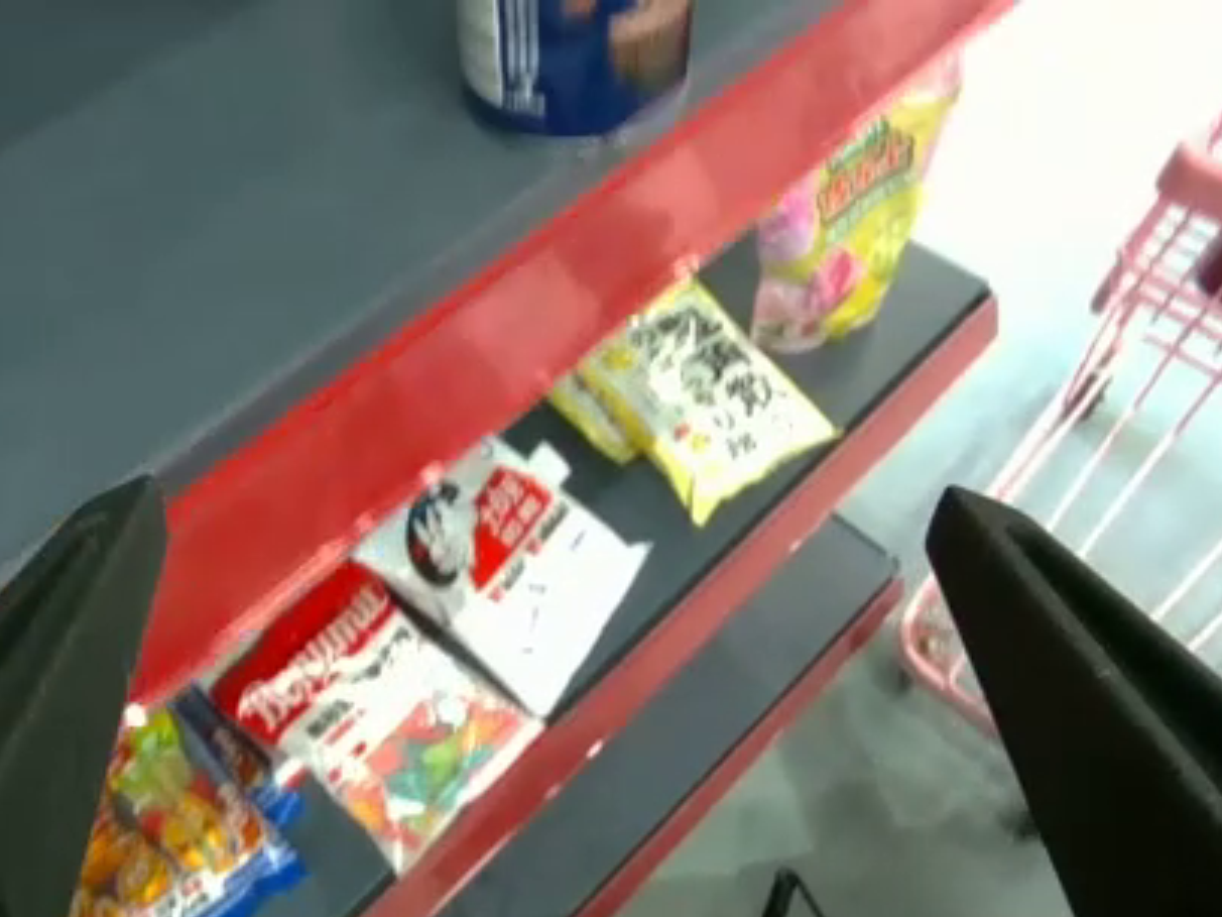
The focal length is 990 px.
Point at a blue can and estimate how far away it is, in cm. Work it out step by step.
Pixel: (573, 62)
Edges: (464, 68), (685, 68)
Apparent size = 685 − 464 = 221 px
Actual size ≈ 5.9 cm
Distance = focal length × actual size ÷ apparent size = 990 × 5.9 ÷ 221 = 26.4 cm
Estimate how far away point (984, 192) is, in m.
1.47
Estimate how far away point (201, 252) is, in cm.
26.7
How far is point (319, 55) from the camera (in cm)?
30.3
